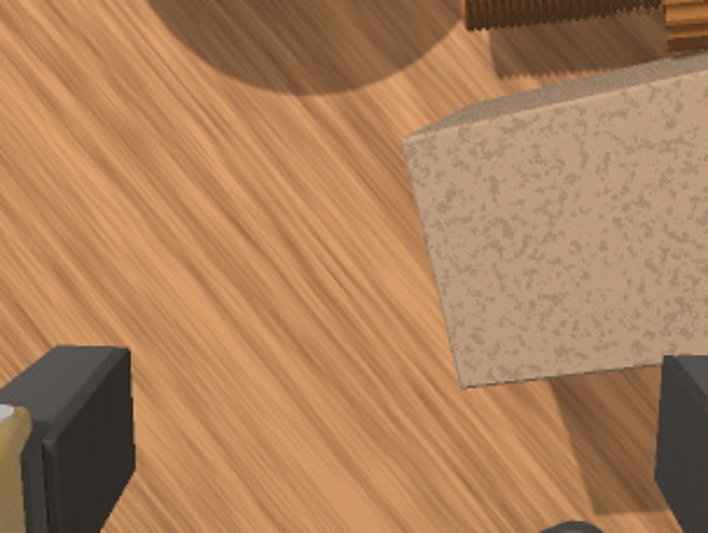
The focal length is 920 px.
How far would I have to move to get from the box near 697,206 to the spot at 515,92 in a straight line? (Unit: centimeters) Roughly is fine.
about 8 centimeters
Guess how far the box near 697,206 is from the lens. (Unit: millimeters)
about 159 millimeters
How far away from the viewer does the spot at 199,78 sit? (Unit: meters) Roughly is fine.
about 0.26 meters
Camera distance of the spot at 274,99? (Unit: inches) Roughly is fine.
about 10 inches
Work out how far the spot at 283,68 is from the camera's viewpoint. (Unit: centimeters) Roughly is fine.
about 25 centimeters
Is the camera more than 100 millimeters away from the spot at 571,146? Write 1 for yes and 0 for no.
1
